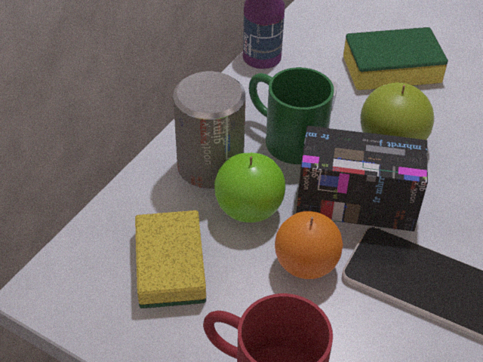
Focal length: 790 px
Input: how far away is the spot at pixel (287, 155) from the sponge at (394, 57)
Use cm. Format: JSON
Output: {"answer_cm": 20.3}
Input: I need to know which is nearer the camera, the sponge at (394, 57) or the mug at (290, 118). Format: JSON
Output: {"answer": "mug"}
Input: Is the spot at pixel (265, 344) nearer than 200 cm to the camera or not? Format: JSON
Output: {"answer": true}
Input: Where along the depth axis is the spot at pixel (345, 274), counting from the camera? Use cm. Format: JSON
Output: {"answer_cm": 77.5}
